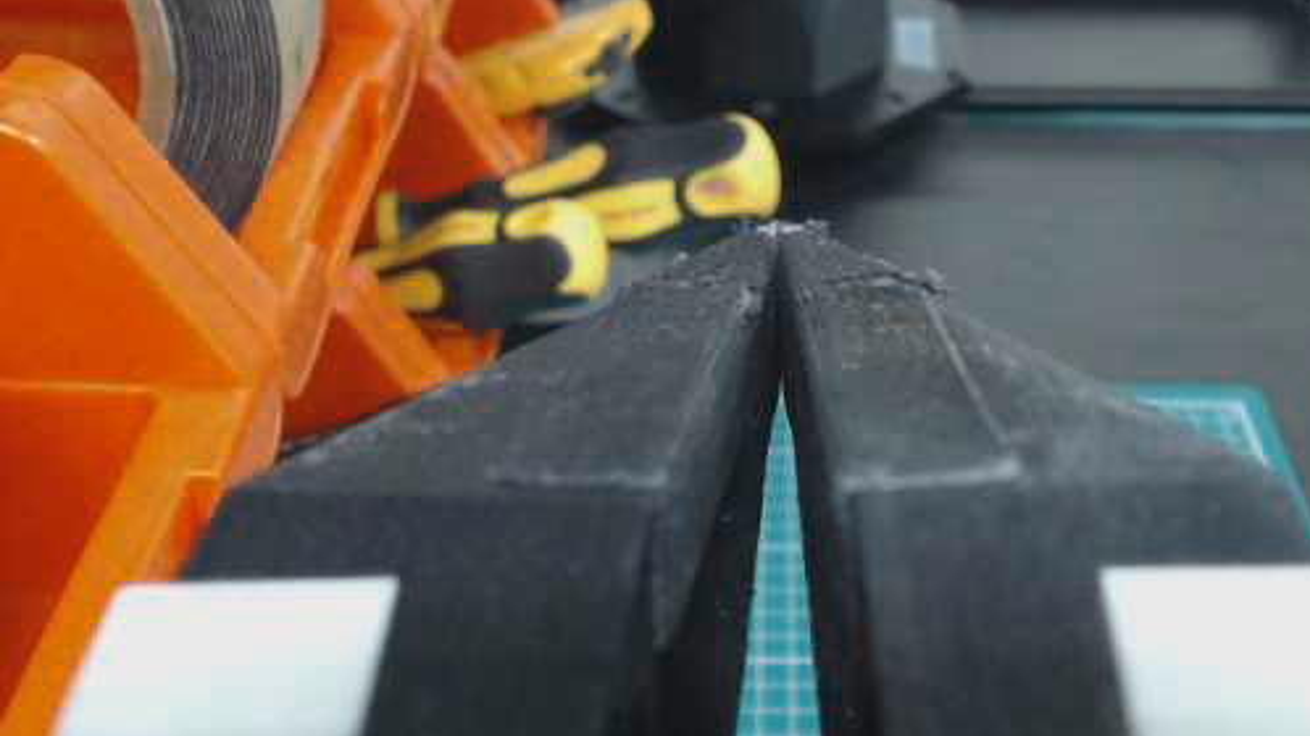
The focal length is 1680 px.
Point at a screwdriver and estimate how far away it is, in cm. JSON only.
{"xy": [482, 269], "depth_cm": 50.9}
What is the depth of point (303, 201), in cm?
37.1
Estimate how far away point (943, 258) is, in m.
0.666
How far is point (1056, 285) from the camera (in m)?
0.653
